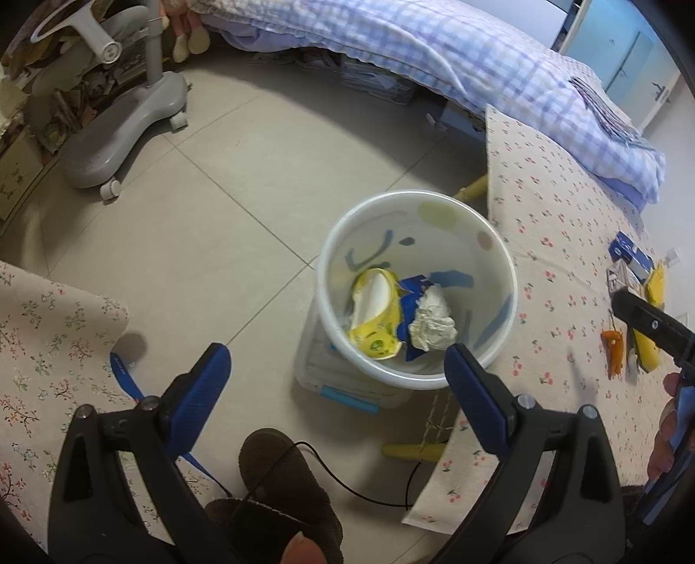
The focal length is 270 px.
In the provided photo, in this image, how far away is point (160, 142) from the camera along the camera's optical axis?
66.3 centimetres

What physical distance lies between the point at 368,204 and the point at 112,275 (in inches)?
25.17

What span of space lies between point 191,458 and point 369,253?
50.4 centimetres

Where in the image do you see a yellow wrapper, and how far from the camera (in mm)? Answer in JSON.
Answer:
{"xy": [376, 319], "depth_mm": 282}

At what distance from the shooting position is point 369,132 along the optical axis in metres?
0.729

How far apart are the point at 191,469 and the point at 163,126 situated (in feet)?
3.290

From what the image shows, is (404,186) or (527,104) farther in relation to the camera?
(404,186)

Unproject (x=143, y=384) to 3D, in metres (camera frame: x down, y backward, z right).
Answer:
(0.231, -0.415, -0.403)

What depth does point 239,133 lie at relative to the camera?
0.687 m

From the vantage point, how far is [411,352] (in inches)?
12.35

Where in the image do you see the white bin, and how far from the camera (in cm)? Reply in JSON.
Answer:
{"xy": [506, 278], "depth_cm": 21.4}

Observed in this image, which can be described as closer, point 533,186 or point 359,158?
point 533,186

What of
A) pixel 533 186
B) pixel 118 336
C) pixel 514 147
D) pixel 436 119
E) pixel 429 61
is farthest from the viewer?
pixel 436 119

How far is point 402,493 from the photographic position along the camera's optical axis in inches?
15.41

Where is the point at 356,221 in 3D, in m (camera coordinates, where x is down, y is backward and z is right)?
(-0.050, -0.256, 0.018)

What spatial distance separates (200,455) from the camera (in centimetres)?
38.1

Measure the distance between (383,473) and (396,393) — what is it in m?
0.222

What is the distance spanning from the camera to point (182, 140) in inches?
26.31

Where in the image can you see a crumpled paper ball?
(432,319)

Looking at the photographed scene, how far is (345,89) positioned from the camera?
0.826m
